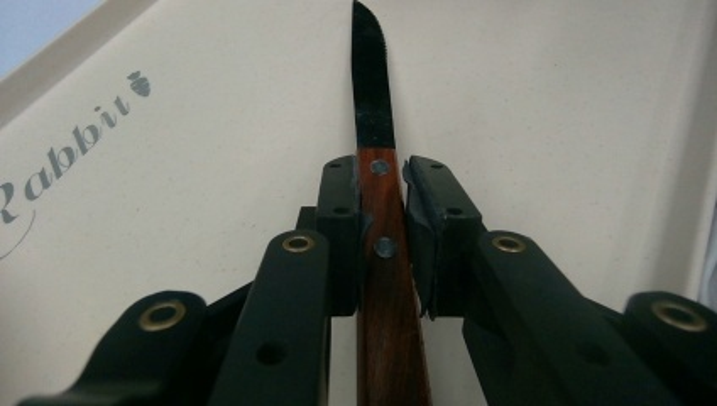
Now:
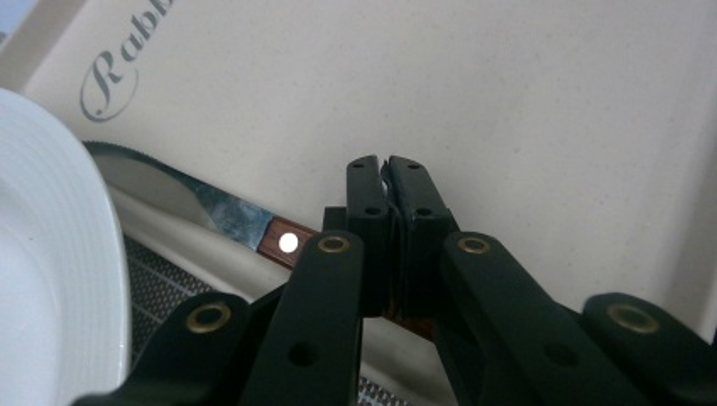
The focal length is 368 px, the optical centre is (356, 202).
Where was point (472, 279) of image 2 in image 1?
on the gripper
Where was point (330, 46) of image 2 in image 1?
[243, 222]
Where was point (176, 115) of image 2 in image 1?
[61, 276]
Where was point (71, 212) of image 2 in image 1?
out of view
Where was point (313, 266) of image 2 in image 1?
on the gripper
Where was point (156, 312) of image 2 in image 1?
out of view
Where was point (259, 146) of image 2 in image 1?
hidden
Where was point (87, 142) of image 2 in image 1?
out of view
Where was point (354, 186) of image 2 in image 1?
on the gripper
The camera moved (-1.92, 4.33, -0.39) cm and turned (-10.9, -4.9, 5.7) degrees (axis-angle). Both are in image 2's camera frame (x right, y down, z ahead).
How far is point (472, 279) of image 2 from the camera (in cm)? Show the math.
In image 1: it moves with the camera, so can't triangulate
Depth ≈ 6.5 cm
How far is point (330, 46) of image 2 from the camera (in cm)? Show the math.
In image 1: (243, 222)
Lens distortion: small
Corrected for the turn = (243, 222) rotated by (10.9, 4.9, -5.7) degrees = (275, 162)
Parallax in y = 162 - 46 = 116 px
Pixels from centre = 162 - 202 = -40 px
Depth = (focal length · move down - pixels from centre · move ahead) / parallax = (368 · 4.33 - (-40) · (-0.39)) / 116 = (1593.44 - 15.6) / 116 = 1577.84 / 116 = 13.6 cm
